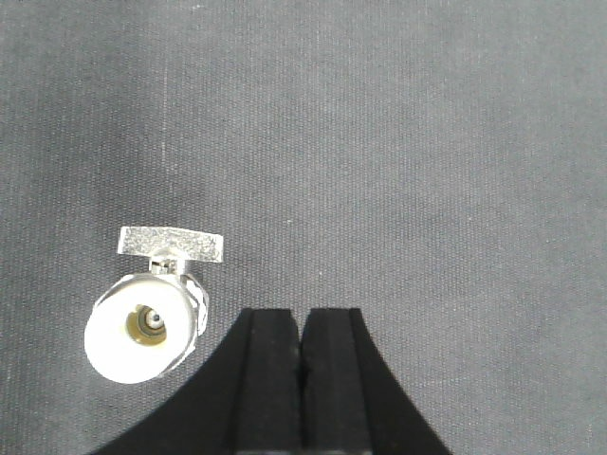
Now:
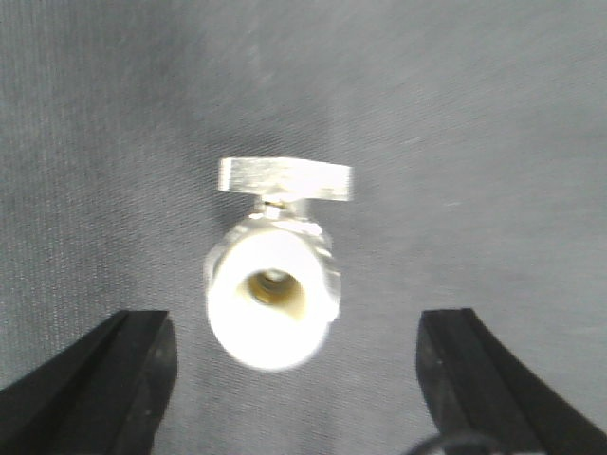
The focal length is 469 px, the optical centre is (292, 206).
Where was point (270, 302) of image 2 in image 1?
[142, 342]
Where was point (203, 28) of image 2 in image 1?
[121, 127]
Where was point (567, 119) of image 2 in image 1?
[408, 208]
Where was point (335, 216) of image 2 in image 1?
[224, 282]
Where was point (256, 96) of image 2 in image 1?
[162, 181]
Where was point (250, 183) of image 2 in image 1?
[141, 247]
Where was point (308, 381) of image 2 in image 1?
hidden
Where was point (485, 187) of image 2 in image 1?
[347, 260]
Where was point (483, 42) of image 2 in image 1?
[341, 148]
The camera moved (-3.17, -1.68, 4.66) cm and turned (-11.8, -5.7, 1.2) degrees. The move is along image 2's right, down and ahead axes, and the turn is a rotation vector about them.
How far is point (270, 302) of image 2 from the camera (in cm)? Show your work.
Match in image 1: (142, 342)
Lens distortion: small
Without the rotation = (142, 342) rotated by (11.8, 5.7, -1.2) degrees = (198, 242)
Shift in x = 198 - 270 = -72 px
Pixels from centre = 198 - 292 = -94 px
Depth = (focal length × move right - pixels from centre × move ahead) / shift = (469 × (-3.17) - (-94) × 4.66) / (-72) = (-1486.73 - (-438.04)) / (-72) = -1048.69 / (-72) = 14.6 cm
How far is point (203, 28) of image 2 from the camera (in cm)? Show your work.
Match in image 1: (121, 127)
Lens distortion: small
Without the rotation = (121, 127) rotated by (11.8, 5.7, -1.2) degrees = (162, 30)
Shift in x = 162 - 203 = -41 px
Pixels from centre = 162 - 292 = -130 px
Depth = (focal length × move right - pixels from centre × move ahead) / shift = (469 × (-3.17) - (-130) × 4.66) / (-41) = (-1486.73 - (-605.8)) / (-41) = -880.93 / (-41) = 21.5 cm
